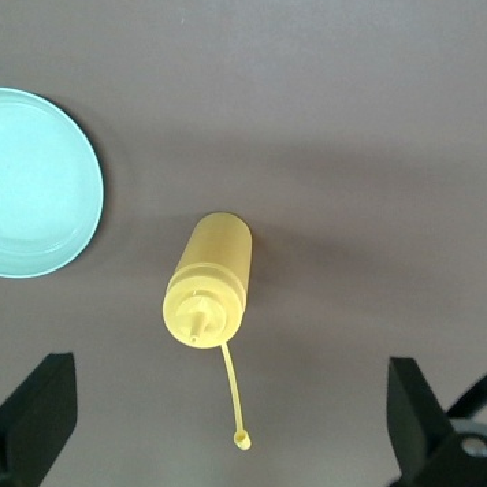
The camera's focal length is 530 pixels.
How far are the tips of the gripper jaws from the bottle located at [209, 281] (centimetres)?
Answer: 25.4
